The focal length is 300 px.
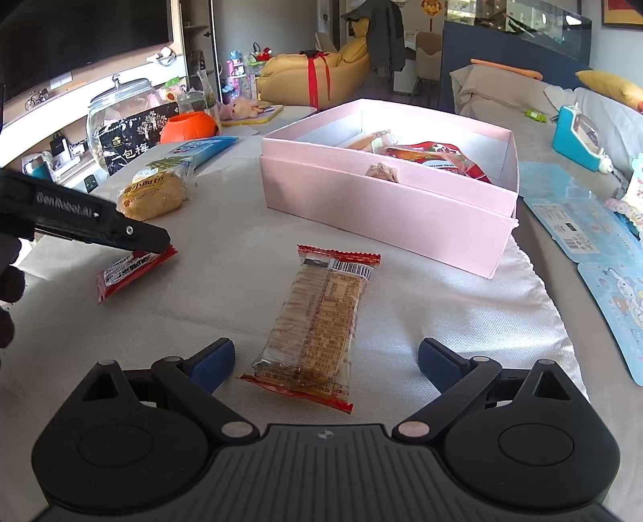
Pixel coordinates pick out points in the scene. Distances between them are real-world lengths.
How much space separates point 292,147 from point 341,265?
0.102 meters

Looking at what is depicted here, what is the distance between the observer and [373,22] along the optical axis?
128.7 cm

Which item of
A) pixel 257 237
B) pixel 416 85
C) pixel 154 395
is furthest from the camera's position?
pixel 416 85

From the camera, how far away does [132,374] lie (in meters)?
0.075

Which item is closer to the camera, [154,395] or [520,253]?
[154,395]

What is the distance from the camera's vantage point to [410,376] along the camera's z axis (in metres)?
0.141

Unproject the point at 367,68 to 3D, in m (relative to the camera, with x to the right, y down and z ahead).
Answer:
(0.260, -1.292, 1.592)

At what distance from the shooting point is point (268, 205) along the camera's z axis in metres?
0.262

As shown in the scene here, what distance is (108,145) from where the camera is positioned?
1.952 feet

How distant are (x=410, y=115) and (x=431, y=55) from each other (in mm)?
2799

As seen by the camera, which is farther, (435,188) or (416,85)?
(416,85)

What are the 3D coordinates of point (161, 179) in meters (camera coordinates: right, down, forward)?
(-0.164, -0.090, 0.256)

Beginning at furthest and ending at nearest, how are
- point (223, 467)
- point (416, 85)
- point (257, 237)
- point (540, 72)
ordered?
point (416, 85) > point (540, 72) > point (257, 237) > point (223, 467)

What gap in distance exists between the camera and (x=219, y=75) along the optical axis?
2.408 m

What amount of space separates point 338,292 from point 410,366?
0.055m

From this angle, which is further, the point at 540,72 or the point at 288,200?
the point at 540,72

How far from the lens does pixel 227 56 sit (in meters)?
2.565

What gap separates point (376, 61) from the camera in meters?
1.492

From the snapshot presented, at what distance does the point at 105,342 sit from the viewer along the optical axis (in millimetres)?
154

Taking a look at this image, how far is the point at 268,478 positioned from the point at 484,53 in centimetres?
194.9

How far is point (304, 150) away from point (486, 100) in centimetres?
150.2

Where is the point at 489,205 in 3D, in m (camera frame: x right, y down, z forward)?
(0.100, -0.040, 0.161)

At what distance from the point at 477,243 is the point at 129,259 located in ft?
0.820
